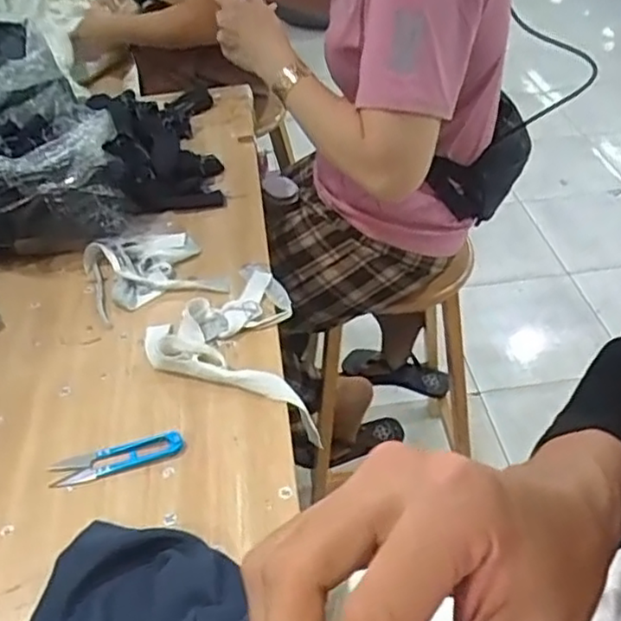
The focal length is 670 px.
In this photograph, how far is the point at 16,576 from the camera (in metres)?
0.541

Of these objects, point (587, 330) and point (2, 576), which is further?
point (587, 330)

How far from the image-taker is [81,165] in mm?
832

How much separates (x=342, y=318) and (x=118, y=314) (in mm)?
348

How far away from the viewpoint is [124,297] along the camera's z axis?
0.787 meters

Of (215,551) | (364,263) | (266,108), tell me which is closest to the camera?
(215,551)

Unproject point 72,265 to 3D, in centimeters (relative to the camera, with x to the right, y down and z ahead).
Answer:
(-30.6, -5.8, 85.5)

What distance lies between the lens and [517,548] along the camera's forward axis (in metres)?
0.212

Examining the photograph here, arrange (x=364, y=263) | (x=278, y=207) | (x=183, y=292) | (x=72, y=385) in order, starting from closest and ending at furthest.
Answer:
(x=72, y=385) < (x=183, y=292) < (x=364, y=263) < (x=278, y=207)

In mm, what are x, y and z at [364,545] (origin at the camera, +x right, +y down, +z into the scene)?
(18, 77, 217)

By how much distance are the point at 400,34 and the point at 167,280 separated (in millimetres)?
381

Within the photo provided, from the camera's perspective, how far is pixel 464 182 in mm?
900

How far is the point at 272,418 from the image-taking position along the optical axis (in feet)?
2.128

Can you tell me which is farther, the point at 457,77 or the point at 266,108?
the point at 266,108

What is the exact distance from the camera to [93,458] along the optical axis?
61.9 centimetres

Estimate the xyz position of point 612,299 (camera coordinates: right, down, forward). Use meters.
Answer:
(0.878, -0.031, 1.934)

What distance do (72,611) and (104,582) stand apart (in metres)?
0.029

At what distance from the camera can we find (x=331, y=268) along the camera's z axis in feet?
3.059

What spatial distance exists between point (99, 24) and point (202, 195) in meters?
0.651

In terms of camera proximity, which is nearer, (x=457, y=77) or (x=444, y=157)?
(x=457, y=77)

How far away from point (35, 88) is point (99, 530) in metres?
0.683

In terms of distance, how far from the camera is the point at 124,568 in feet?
1.698

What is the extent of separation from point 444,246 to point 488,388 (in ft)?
2.928
